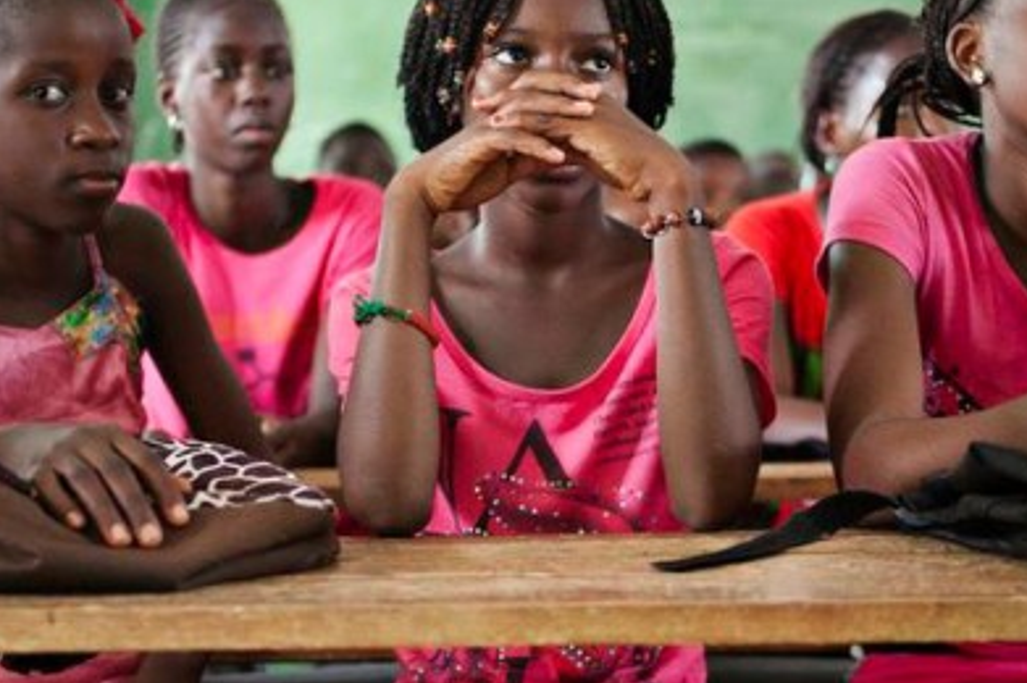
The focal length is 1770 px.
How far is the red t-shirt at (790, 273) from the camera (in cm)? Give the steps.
Opposite edges: (769, 197), (815, 397)
Real size ~ 38.6 cm
Apparent size = sqrt((815 - 769)**2 + (397 - 197)**2) = 205 px
Distance from the camera = focal length * real size / apparent size = 1770 * 38.6 / 205 = 333.3 cm
